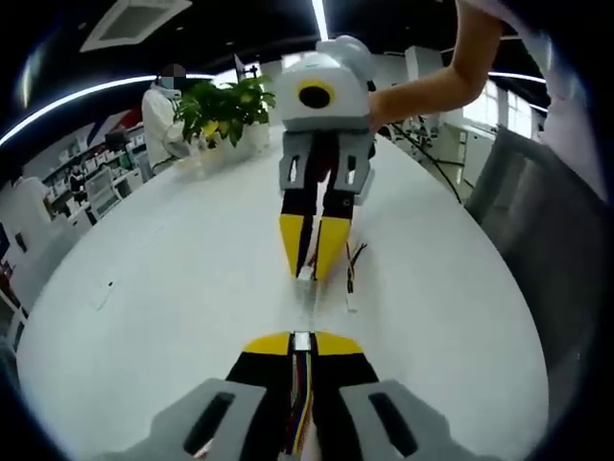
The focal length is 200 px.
Q1. farther from camera: the white round table at pixel x=173, y=279 or point x=176, y=342? Answer in a sentence.
A1. Depth comparison of the white round table at pixel x=173, y=279 and point x=176, y=342: the farther is the white round table at pixel x=173, y=279.

Q2. Say whether the potted plant sits closer to the lens than point x=433, y=336 does.
A2. Nope

Q3. Please give distance of point x=315, y=64 from point x=243, y=272. I need it in mm. Answer in a sentence.
A3. The segment joining point x=315, y=64 and point x=243, y=272 has a length of 213mm.

Q4. Is point x=420, y=290 located more distant from the camera compared to point x=254, y=168?
A4. Nope

